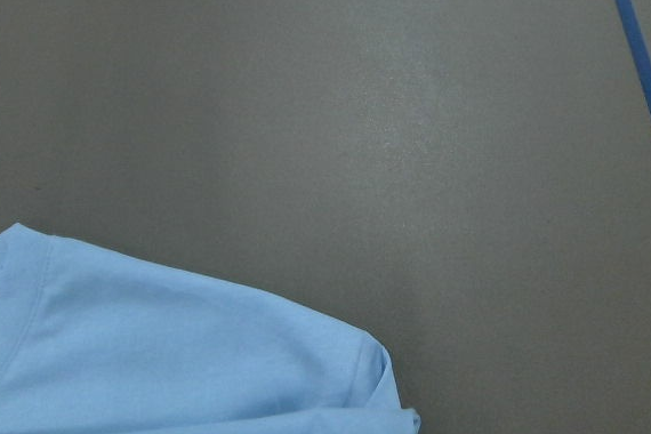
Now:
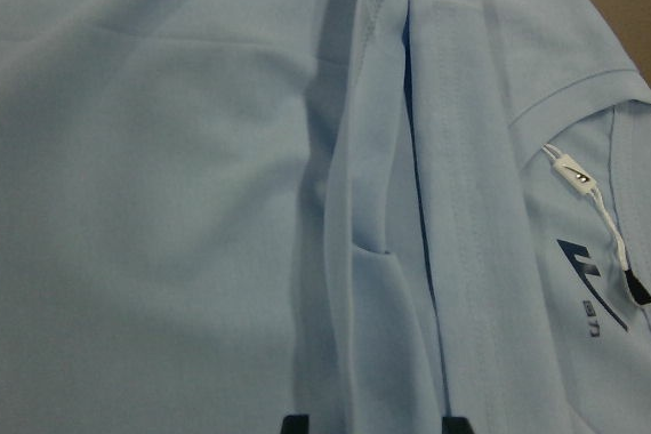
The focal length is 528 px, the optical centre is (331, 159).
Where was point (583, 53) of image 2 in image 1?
out of view
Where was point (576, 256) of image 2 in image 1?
out of view
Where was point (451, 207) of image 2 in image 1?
out of view
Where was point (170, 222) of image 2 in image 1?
out of view
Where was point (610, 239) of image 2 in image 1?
out of view
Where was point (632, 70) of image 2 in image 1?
out of view
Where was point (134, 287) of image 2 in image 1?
out of view
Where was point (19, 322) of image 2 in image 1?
out of view
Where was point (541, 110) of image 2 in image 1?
out of view
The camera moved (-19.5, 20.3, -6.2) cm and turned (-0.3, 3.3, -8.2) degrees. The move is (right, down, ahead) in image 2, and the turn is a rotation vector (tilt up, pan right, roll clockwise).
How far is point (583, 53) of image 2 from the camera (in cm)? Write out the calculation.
Same point in image 1: out of view, so can't triangulate
Estimated depth ≈ 25.1 cm
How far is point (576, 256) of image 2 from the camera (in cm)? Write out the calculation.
Same point in image 1: out of view, so can't triangulate
Estimated depth ≈ 21.3 cm
